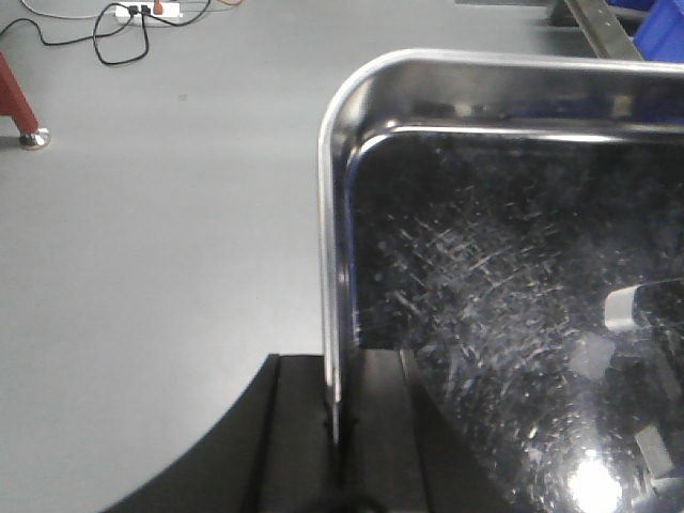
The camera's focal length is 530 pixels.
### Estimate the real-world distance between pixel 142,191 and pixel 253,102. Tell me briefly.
Estimated: 0.61 meters.

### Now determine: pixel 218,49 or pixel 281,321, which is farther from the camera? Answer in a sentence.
Pixel 218,49 is further.

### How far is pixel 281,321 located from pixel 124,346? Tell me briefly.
Looks like 0.39 meters.

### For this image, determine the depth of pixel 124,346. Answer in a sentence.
It's 1.02 meters away.

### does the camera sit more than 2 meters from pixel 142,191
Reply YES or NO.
NO

